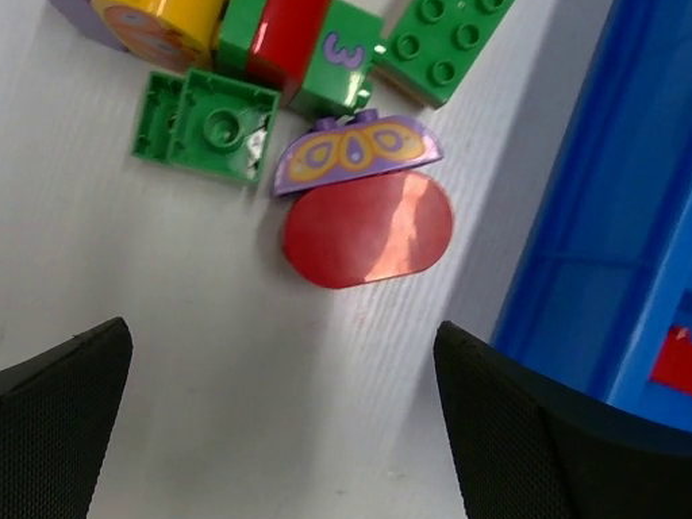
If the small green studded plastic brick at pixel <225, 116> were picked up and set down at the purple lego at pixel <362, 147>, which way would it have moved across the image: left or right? right
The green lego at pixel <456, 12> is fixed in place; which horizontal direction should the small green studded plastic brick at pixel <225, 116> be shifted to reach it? right
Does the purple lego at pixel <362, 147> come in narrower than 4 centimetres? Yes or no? yes
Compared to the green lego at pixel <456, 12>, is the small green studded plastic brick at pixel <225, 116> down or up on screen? down
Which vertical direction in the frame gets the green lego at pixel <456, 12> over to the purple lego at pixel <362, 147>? down
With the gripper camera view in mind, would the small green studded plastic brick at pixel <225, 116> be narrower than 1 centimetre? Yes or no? no
